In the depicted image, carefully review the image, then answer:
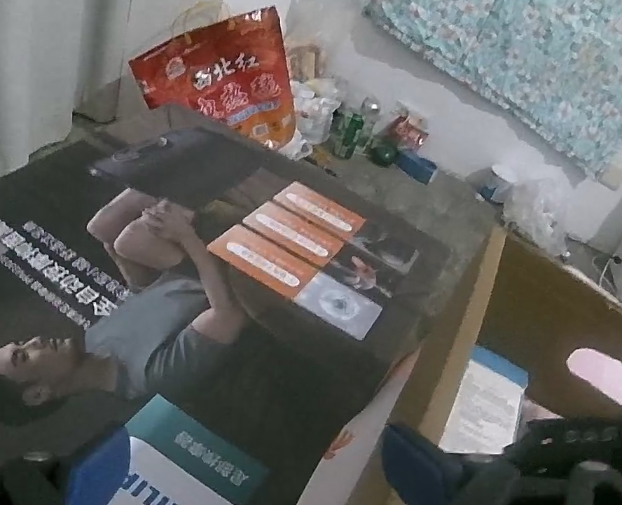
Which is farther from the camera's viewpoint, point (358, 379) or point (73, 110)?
point (73, 110)

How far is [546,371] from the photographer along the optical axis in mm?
373

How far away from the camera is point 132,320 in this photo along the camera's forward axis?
1.341 feet

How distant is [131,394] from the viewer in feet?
1.160

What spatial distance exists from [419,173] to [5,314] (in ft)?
5.108

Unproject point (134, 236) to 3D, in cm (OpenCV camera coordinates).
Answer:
(-16.8, -1.8, 48.9)

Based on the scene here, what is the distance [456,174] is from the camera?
187.6 cm

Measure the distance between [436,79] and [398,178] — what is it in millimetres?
379

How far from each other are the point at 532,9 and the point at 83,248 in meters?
1.610

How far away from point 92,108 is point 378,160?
0.931 m

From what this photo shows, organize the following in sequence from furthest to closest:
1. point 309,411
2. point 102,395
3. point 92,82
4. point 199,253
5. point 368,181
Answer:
point 368,181, point 92,82, point 199,253, point 309,411, point 102,395

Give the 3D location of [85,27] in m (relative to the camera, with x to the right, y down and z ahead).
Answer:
(-0.599, -0.637, 1.270)

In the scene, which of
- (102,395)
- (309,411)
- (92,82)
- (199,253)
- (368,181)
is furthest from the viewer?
(368,181)

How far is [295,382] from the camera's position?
0.410 m

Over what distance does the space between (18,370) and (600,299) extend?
1.382 ft

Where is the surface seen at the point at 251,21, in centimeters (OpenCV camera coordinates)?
(-14.0, -59.7, 126.4)

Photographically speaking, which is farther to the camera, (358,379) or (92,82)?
(92,82)

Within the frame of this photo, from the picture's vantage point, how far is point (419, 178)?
1.772 m

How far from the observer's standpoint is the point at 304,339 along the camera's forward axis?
44.9 centimetres

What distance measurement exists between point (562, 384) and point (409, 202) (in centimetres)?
129.9

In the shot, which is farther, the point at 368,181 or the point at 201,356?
the point at 368,181

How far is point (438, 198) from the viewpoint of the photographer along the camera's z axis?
1.712 meters

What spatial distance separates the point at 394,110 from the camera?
6.007ft
